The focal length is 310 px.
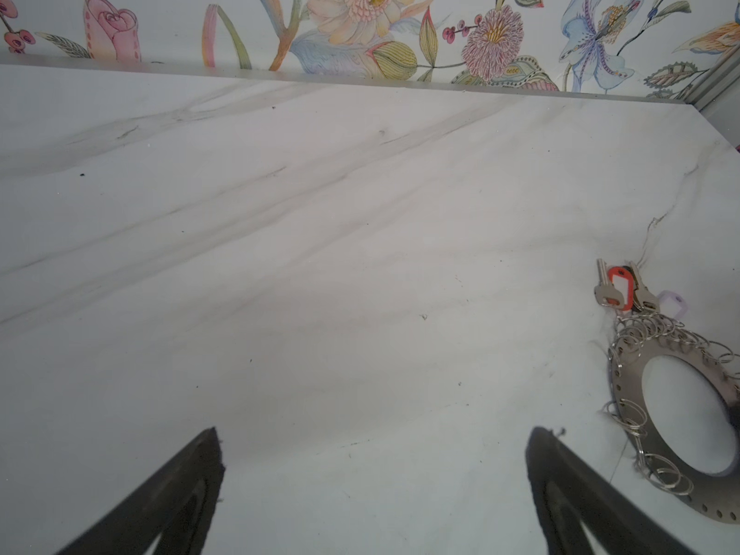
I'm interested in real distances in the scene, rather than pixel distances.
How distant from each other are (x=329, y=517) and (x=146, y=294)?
0.179 m

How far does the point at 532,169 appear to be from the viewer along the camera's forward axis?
1.195 feet

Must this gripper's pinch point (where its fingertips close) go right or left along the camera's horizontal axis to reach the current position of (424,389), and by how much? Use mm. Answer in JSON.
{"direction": "right", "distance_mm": 38}

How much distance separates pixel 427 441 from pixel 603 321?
0.201m

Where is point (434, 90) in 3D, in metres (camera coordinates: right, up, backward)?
(0.085, 0.230, -0.402)

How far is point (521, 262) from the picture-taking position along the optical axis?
29.6 cm

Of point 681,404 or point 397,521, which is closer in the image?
point 397,521

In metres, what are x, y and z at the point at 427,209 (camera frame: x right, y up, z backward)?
(0.056, 0.063, -0.303)

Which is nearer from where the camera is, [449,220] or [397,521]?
[397,521]

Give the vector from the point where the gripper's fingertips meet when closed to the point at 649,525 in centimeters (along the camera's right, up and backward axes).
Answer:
(5.4, 0.4, 3.4)

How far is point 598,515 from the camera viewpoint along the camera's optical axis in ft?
0.217

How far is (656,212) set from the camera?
0.373 meters

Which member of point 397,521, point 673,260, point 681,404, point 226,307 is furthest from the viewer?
point 673,260

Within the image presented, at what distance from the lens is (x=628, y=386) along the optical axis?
25.7cm

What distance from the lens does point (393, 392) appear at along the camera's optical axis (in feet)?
0.719

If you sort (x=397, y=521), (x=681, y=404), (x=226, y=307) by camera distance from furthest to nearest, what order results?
(x=681, y=404) → (x=226, y=307) → (x=397, y=521)

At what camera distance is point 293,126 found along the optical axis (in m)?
0.319

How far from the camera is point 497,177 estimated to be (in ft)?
1.131

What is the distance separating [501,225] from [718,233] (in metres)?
0.308

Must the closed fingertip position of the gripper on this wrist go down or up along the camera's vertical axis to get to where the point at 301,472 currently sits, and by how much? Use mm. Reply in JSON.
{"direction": "down", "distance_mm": 60}

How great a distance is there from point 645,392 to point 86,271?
436 mm

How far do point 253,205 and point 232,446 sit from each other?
17.1 cm

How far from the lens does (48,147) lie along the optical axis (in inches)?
9.98

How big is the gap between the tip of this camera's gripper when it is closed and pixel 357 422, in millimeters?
118

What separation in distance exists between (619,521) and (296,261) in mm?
224

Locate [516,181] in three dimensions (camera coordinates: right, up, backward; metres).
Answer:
(0.167, 0.102, -0.349)

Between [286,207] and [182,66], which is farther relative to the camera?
[182,66]
